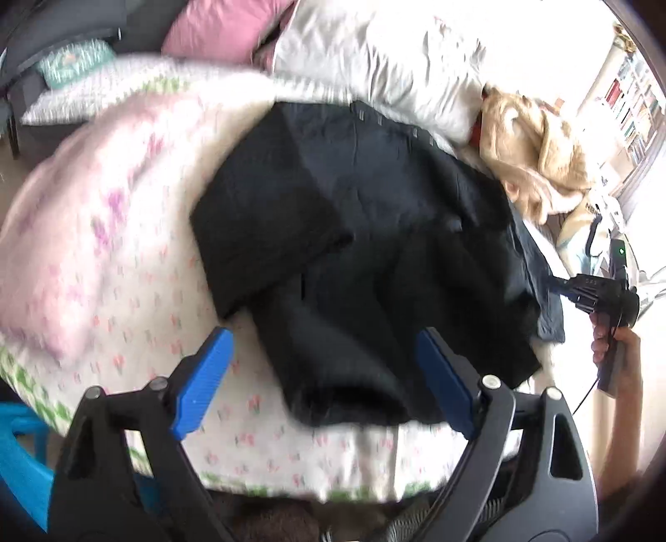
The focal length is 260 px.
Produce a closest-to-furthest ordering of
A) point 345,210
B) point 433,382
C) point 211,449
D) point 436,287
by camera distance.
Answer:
point 433,382 < point 211,449 < point 436,287 < point 345,210

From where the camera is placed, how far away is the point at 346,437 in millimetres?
230

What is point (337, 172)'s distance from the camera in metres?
0.432

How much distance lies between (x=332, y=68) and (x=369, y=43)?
0.142 meters

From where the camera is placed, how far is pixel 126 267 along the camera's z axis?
0.257 meters

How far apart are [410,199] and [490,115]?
528mm

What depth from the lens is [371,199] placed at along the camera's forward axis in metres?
0.434

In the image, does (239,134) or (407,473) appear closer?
(407,473)

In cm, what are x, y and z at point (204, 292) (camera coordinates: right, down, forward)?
(-13.6, 3.5, 27.5)

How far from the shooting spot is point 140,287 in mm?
250

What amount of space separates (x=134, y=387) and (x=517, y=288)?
1.496ft

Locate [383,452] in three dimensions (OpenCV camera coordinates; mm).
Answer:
(70, 215, 226)

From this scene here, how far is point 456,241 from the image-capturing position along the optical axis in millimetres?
326

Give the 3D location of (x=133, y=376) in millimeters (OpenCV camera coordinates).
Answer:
(-198, 120, 197)

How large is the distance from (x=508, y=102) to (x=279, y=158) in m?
0.794

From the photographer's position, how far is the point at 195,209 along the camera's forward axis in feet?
1.079

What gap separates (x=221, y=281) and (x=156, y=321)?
0.298ft

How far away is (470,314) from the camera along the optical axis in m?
0.269

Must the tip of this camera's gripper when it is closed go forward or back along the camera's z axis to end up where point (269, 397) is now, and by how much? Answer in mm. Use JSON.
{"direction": "forward", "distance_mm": 102}

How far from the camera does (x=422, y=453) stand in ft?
0.752

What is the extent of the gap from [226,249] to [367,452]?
291 millimetres

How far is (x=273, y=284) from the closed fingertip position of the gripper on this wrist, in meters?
0.143

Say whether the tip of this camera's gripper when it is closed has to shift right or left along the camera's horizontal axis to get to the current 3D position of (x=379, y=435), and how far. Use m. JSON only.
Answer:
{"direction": "right", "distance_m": 0.066}

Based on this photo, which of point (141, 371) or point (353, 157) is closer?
point (141, 371)

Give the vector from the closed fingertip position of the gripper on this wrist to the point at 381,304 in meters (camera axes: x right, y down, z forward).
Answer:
(0.078, 0.021, 0.197)

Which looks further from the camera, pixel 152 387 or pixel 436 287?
pixel 436 287

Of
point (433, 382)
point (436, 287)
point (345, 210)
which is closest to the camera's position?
point (433, 382)
